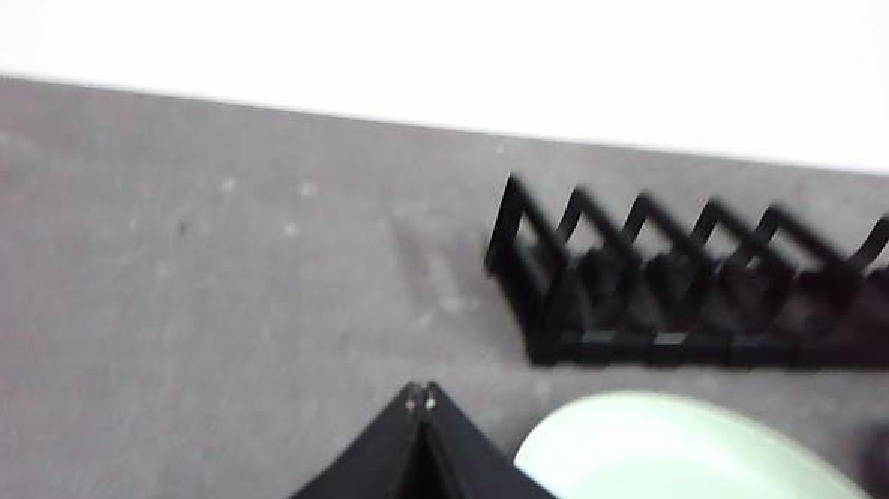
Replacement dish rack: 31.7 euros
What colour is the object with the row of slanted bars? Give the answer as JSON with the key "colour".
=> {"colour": "black"}
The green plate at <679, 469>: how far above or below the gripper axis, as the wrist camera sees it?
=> 15.2 cm down
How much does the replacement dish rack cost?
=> The replacement dish rack costs 31.7 euros.
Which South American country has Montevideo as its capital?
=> Uruguay
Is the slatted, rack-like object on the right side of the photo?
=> Yes, it is
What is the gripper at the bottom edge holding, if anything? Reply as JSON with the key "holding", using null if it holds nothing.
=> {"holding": null}
